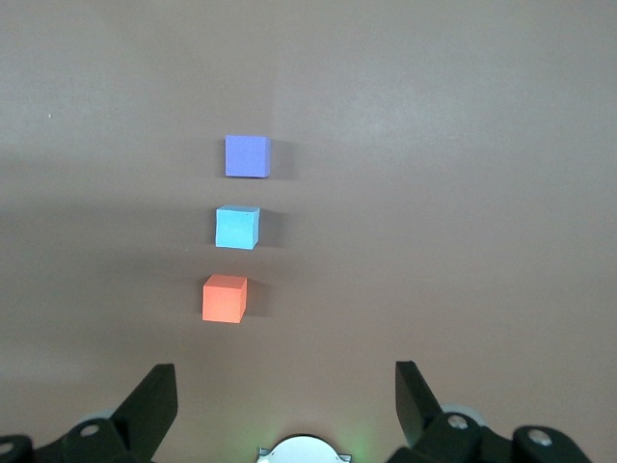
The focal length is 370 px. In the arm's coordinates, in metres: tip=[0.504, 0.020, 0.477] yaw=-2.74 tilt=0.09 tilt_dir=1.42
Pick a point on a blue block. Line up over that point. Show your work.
Blue block: pixel (247, 153)
Going straight down, the gripper lands at: (314, 214)
Offset right in the picture ≈ -0.099 m
Offset up in the picture ≈ 0.101 m
Picture right, in the arm's axes = (cos(yaw), sin(yaw)) = (cos(-2.74), sin(-2.74)) = (-0.920, -0.391)
Picture up, in the arm's axes = (-sin(yaw), cos(yaw)) = (0.391, -0.920)
Move = offset right · picture right + offset up · picture up = -0.099 · (-0.920, -0.391) + 0.101 · (0.391, -0.920) = (0.131, -0.054) m
Goal = tip + move = (0.504, 0.020) + (0.131, -0.054) = (0.635, -0.034) m
Length of the move = √(0.131² + (-0.054)²) = 0.142 m
Lined up already (within 0.02 m)? 0.142 ≥ 0.02, so no
